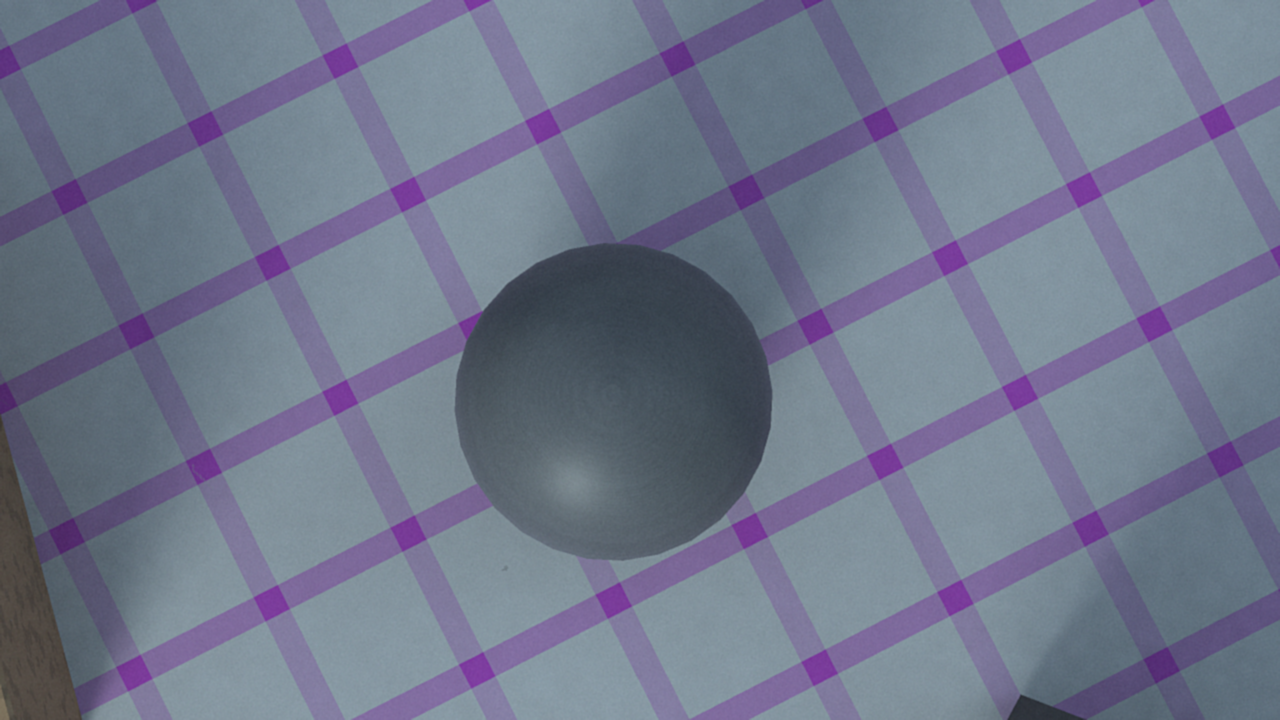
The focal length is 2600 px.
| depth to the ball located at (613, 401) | 17 inches. |
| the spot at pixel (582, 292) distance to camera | 17 inches. |
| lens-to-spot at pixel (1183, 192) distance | 20 inches. |
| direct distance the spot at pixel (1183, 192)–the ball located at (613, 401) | 5 inches. |
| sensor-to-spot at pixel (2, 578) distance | 18 inches. |
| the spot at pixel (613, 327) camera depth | 17 inches. |
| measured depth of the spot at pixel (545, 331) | 17 inches. |
